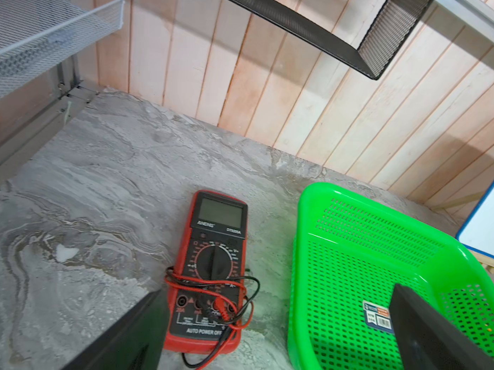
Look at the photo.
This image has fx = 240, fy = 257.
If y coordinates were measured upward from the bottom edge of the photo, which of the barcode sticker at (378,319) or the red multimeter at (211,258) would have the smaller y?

the barcode sticker

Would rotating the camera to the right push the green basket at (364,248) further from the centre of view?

no

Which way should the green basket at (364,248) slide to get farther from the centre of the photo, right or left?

right

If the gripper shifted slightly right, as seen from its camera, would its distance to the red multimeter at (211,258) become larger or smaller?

larger

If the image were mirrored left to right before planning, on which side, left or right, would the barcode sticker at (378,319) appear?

left

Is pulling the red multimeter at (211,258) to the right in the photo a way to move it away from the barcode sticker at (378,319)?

no

